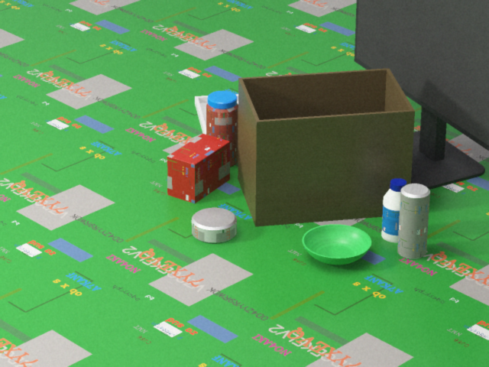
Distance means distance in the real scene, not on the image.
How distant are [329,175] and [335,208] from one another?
72mm

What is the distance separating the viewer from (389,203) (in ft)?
10.781

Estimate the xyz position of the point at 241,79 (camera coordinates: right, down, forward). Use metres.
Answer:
(-0.007, -0.202, 3.436)

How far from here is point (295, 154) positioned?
10.863 ft

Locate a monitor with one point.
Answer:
(433, 75)

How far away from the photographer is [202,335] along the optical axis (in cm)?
302.7

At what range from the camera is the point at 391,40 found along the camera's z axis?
3.617 meters

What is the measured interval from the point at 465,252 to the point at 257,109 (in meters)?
0.506

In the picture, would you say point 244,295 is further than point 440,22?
No

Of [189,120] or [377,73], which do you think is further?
[189,120]

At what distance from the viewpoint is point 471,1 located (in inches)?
131.31

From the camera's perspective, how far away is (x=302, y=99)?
347.9cm

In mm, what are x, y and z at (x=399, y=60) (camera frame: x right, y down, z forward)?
(315, -249, 3605)

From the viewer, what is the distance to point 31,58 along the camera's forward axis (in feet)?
13.348

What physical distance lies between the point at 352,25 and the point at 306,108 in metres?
0.812

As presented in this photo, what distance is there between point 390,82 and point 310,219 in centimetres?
31.7

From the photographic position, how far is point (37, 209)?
11.227 ft

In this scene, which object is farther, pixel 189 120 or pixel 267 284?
pixel 189 120
